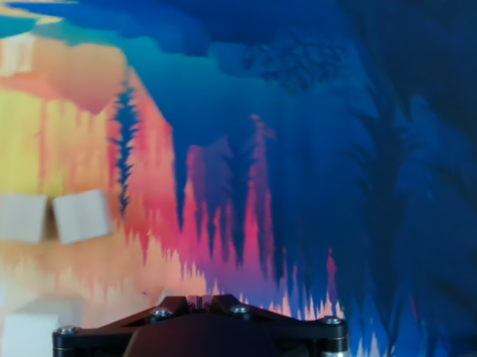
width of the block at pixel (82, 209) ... 3.4 cm.
